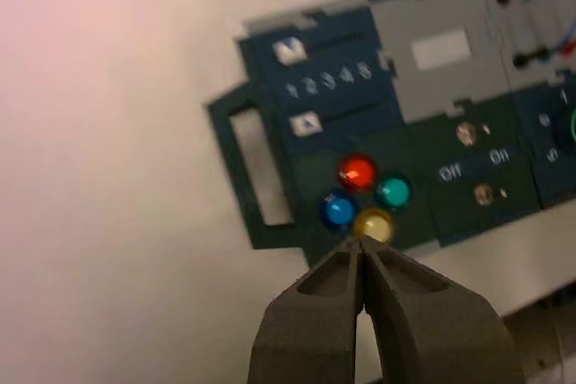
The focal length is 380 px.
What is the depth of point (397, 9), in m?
0.304
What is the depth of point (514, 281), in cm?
42.5
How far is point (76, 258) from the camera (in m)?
0.348
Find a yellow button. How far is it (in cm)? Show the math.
Position in the image: (374, 224)
Edge pixels: (354, 220), (394, 228)
Span in the image = √((394 − 354)² + (228 − 220)²) = 41 px
True span ≈ 3.2 cm
Distance from the camera = focal length × true span / span in the image = 380 × 3.2 / 41 = 29.7 cm
